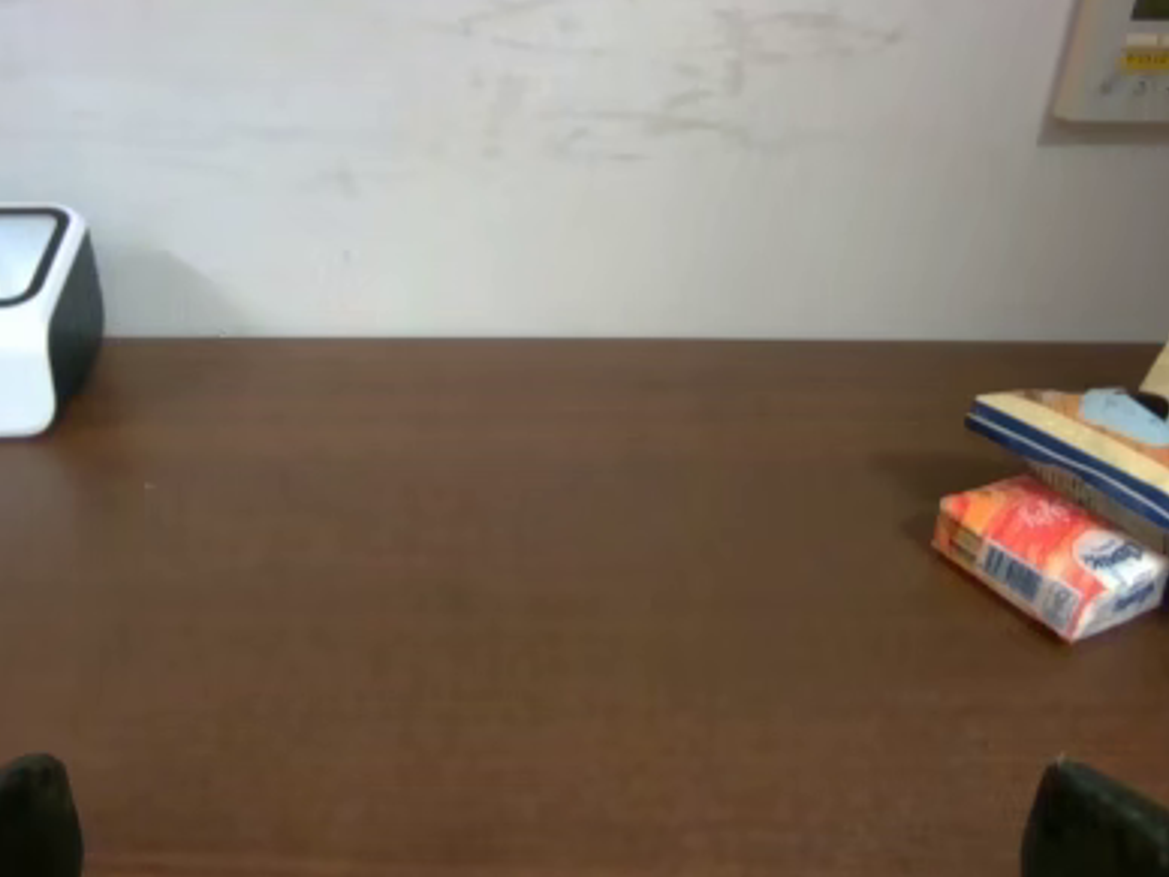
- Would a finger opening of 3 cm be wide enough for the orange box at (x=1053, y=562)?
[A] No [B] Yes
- A
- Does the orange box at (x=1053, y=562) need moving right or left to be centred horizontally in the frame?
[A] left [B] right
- A
